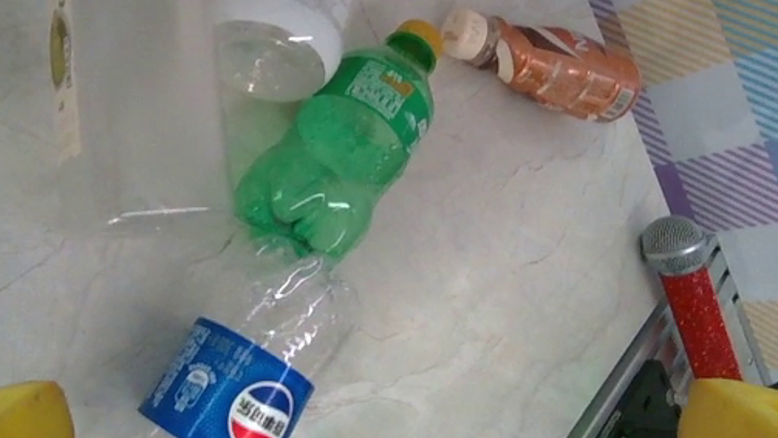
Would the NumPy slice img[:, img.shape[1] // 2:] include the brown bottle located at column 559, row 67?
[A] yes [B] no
[A] yes

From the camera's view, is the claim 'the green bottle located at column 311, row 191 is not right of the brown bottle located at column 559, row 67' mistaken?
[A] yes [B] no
[B] no

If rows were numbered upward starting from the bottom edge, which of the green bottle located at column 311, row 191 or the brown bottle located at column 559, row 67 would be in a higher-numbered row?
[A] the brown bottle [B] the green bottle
[A] the brown bottle

